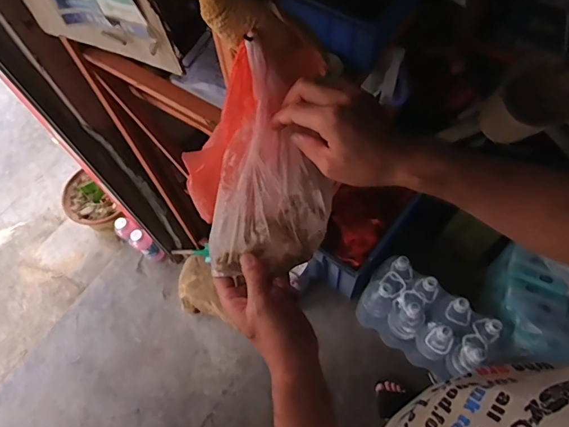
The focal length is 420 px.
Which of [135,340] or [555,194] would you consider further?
[135,340]

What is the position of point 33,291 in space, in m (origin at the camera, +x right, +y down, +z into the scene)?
(-1.108, 0.343, 1.878)

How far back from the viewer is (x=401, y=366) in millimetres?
1570

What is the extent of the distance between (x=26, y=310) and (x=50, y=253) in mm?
295

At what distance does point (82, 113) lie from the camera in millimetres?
914

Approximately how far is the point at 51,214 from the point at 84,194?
670mm

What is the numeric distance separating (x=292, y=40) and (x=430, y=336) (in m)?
1.102

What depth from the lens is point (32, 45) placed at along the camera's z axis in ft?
2.453

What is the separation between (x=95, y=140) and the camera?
1.017 m

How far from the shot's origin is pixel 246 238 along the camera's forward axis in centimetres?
44.9

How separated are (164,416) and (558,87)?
1616mm

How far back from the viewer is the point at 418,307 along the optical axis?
1.287 metres

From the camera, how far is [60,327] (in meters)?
1.690

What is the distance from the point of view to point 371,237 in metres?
1.410

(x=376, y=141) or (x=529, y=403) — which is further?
(x=376, y=141)

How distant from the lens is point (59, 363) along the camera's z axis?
163.5 centimetres

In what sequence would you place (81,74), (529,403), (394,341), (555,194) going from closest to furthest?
(529,403) < (555,194) < (81,74) < (394,341)

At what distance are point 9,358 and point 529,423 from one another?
1962mm

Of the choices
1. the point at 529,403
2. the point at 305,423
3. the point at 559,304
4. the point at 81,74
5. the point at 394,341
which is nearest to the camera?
the point at 529,403

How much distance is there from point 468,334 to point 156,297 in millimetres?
1169

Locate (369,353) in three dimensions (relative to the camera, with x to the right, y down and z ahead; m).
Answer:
(0.322, 0.526, 1.599)

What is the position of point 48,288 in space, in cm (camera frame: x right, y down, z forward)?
(-104.3, 33.1, 187.8)

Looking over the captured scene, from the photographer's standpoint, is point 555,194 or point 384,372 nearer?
point 555,194
